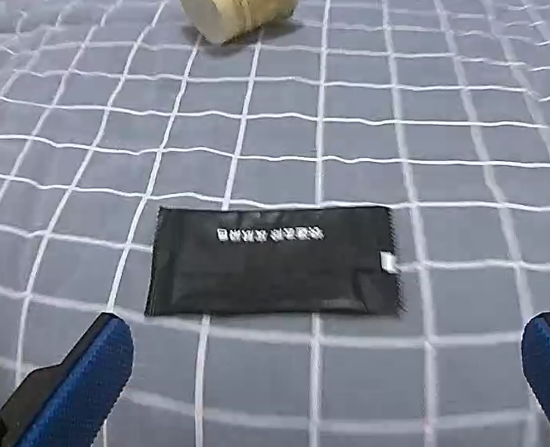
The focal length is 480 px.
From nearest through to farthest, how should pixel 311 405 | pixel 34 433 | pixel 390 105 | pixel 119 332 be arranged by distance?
pixel 34 433 < pixel 119 332 < pixel 311 405 < pixel 390 105

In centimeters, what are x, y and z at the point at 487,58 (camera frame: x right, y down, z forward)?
(16.3, -12.7, 33.3)

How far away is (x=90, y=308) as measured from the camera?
224 millimetres

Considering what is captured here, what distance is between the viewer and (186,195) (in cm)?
26.5

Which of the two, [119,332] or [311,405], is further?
[311,405]

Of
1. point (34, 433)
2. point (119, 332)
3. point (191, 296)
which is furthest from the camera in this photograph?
point (191, 296)

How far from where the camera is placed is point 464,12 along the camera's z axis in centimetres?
38.0

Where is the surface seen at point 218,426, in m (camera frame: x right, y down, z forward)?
(-0.026, 0.089, 0.197)

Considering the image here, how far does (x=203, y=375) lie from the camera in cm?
20.4

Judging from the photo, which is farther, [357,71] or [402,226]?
[357,71]

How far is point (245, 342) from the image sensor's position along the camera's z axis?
0.682ft

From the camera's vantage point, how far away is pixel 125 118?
1.019 ft

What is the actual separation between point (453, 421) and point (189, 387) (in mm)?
116

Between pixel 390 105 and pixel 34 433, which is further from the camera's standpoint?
pixel 390 105

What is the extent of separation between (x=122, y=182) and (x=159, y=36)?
0.159 metres

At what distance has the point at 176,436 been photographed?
200mm

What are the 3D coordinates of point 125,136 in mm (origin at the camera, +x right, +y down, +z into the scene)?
(-98, -55, 300)

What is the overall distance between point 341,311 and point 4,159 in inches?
9.37

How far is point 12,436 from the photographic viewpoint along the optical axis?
69 mm

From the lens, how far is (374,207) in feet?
0.794

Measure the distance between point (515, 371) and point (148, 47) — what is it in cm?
33.9

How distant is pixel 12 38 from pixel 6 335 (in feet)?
1.002

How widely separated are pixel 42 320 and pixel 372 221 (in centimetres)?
17.4
